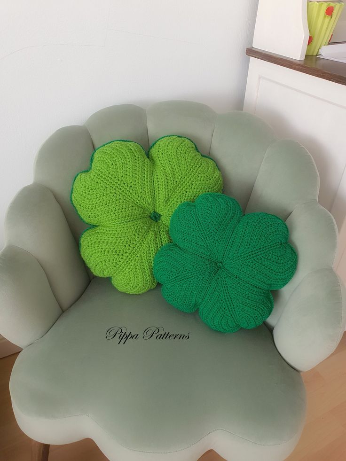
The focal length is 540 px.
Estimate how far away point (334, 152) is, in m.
1.309
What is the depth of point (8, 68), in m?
1.231
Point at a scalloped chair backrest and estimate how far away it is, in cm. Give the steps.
Location: (234, 157)
Edge pixels: (42, 145), (317, 195)
Size in pixels = sqrt((317 - 42)^2 + (195 - 145)^2) = 280 px
Actual size: about 65.0 cm
Depth = focal length * actual size / size in pixels = 540 * 65.0 / 280 = 125.4 cm
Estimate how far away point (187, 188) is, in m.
1.214
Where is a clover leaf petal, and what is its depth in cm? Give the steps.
Location: (261, 251)
Edge pixels: (247, 214), (275, 289)
Size in pixels = sqrt((275 - 247)^2 + (289 - 214)^2) = 80 px
Actual size: about 16.5 cm
Depth = focal length * actual size / size in pixels = 540 * 16.5 / 80 = 111.4 cm
